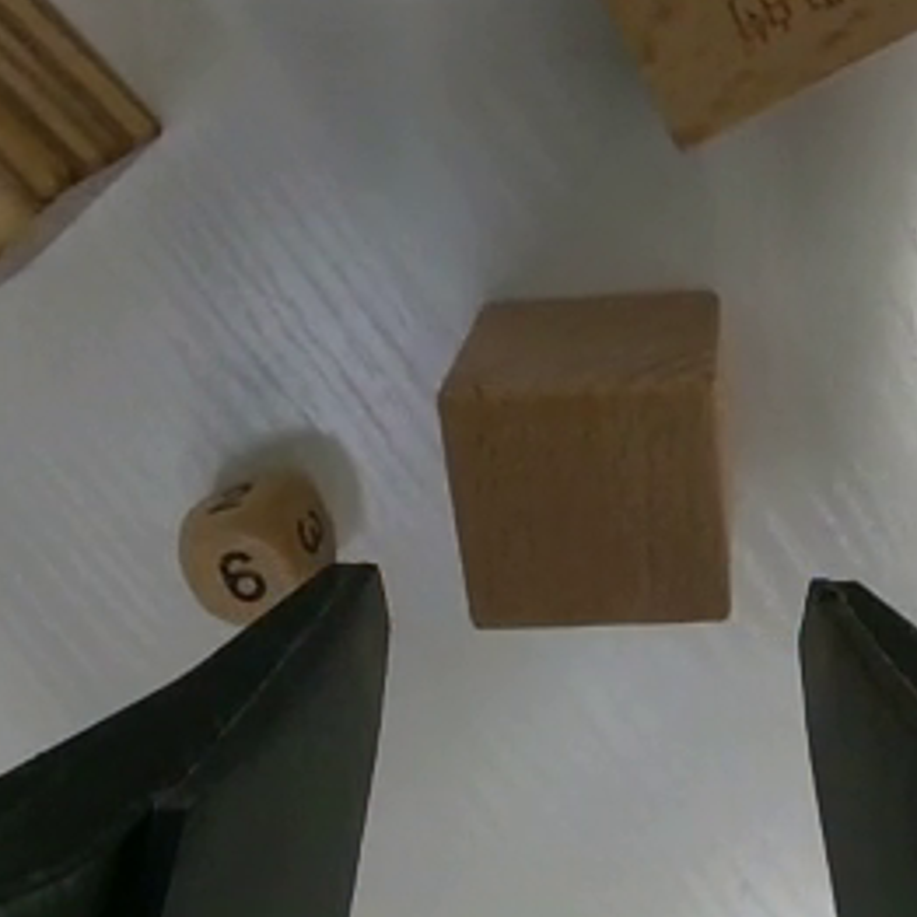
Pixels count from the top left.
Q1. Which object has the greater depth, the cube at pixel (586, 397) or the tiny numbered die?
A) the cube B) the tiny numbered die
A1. B

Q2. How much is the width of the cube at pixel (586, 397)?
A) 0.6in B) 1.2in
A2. B

